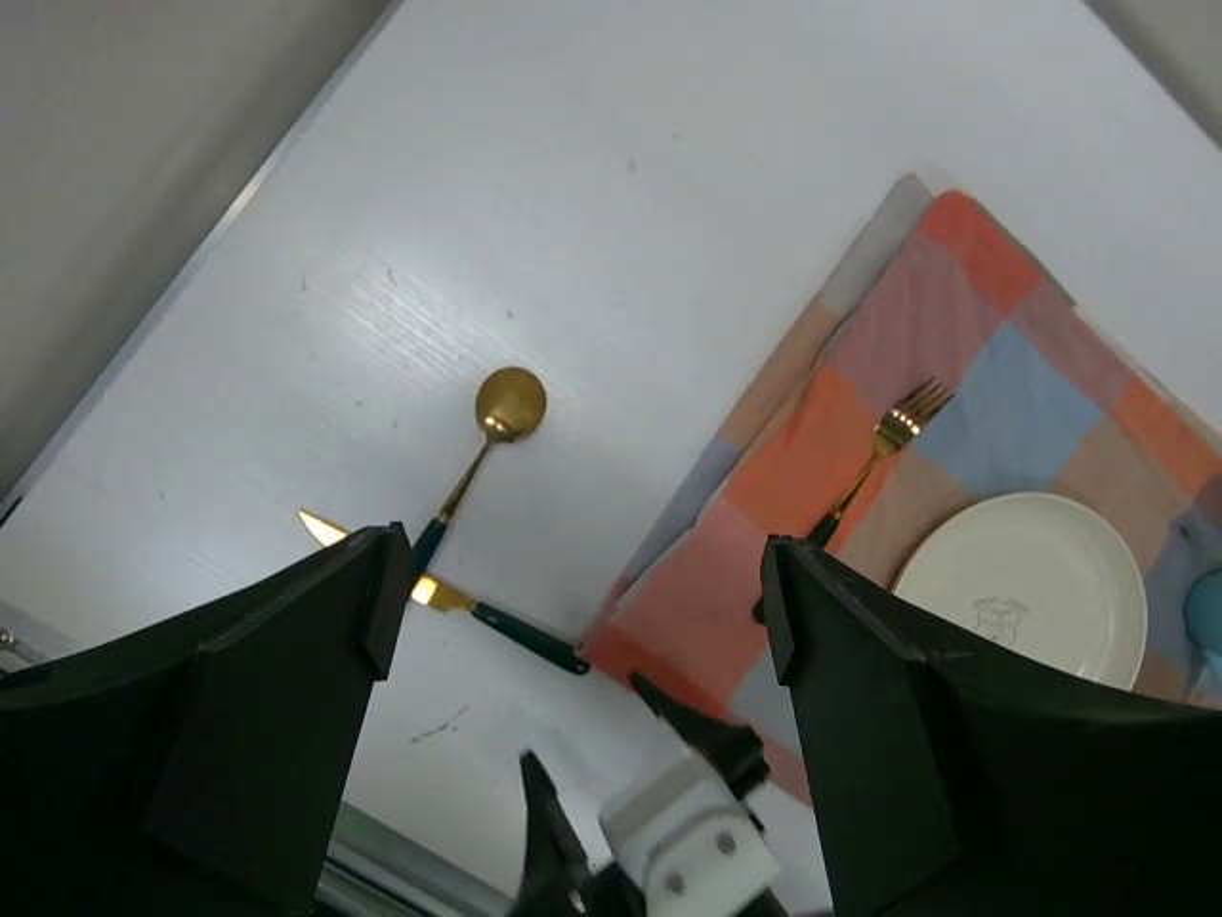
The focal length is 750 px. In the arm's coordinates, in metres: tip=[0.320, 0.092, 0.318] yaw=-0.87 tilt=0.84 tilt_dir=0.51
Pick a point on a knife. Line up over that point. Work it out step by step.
Knife: pixel (430, 591)
Going straight down, the gripper lands at: (500, 463)
Offset right in the picture: about -0.042 m
Offset up in the picture: about -0.077 m
Picture right, in the arm's axes = (cos(yaw), sin(yaw)) = (cos(-0.87), sin(-0.87)) = (0.645, -0.764)
Picture up, in the arm's axes = (-sin(yaw), cos(yaw)) = (0.764, 0.645)
Move = offset right * picture right + offset up * picture up = -0.042 * (0.645, -0.764) + (-0.077) * (0.764, 0.645) = (-0.086, -0.018) m
Goal = tip + move = (0.320, 0.092) + (-0.086, -0.018) = (0.234, 0.074) m
Length of the move = sqrt((-0.086)^2 + (-0.018)^2) = 0.088 m
Lined up before moving (within 0.02 m)? 0.088 >= 0.02, so no
